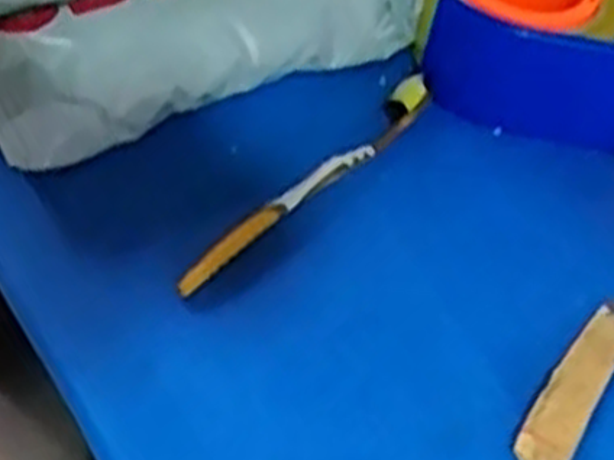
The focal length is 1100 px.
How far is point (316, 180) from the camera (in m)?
0.514
